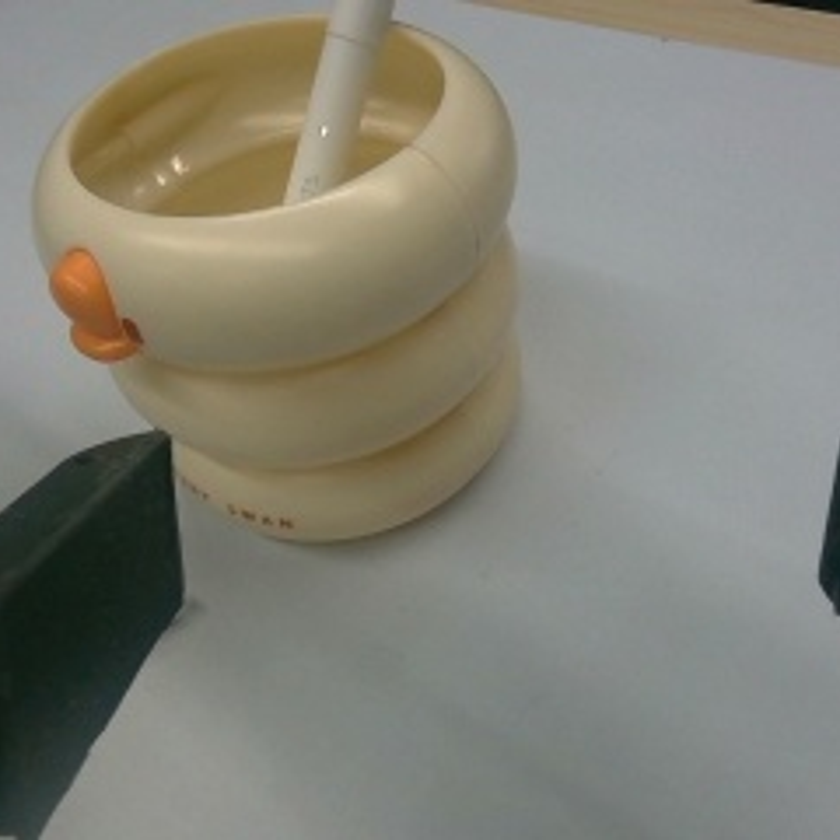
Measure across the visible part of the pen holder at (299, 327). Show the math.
Physical span: about 9.3 cm
Edge pixels: (55, 286), (517, 274)
Span in pixels = sqrt((517 - 55)^2 + (286 - 274)^2) = 462 px
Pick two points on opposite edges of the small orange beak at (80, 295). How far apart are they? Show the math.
Physical span: about 2.0 cm
Edge pixels: (60, 260), (119, 360)
Span in pixels = sqrt((119 - 60)^2 + (360 - 260)^2) = 116 px
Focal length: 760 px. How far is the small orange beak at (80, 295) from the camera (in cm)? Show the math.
Depth = focal length * physical span / span in pixels = 760 * 2.0 / 116 = 13.1 cm
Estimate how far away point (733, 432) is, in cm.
20.5
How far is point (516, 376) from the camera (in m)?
0.204
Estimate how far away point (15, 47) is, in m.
0.415
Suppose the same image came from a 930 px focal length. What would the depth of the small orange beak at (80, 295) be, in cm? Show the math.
Depth = focal length * physical span / span in pixels = 930 * 2.0 / 116 = 16.0 cm
